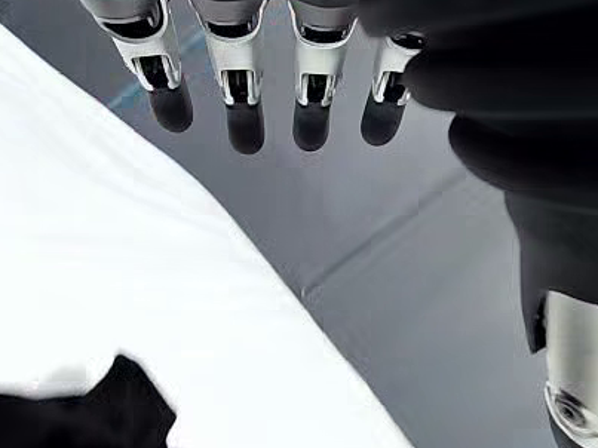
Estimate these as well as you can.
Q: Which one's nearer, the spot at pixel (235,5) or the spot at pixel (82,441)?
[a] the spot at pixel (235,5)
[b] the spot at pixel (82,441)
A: [b] the spot at pixel (82,441)
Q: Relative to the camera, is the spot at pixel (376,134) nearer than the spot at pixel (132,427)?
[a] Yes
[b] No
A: [b] No
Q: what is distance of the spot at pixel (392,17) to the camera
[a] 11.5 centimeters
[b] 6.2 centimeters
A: [b] 6.2 centimeters
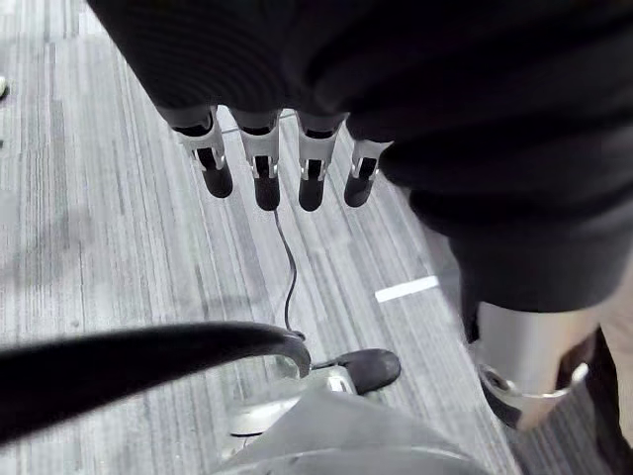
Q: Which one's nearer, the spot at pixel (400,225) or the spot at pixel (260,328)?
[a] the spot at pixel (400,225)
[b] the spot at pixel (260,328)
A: [b] the spot at pixel (260,328)
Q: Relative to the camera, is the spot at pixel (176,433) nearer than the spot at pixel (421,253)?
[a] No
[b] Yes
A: [b] Yes
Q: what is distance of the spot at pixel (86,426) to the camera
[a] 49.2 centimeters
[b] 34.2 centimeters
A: [a] 49.2 centimeters
